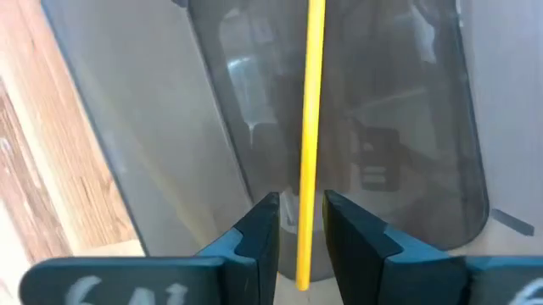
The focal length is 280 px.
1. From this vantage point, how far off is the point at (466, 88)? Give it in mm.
around 137 mm
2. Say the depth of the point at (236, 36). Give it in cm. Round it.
around 14 cm
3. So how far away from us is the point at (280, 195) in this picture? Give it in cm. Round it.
around 15 cm
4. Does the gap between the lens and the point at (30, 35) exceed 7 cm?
yep
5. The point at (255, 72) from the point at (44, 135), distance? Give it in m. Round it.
around 0.12 m
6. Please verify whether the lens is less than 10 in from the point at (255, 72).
yep
